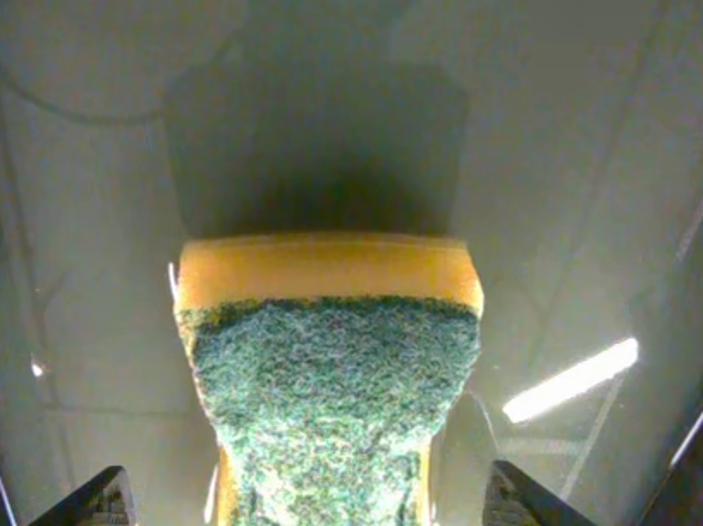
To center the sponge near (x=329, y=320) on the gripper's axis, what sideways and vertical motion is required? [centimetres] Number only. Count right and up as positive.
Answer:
(0.4, 2.7)
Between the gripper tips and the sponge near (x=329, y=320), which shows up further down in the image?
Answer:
the gripper tips
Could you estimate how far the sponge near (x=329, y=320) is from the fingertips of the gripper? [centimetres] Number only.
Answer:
3.0
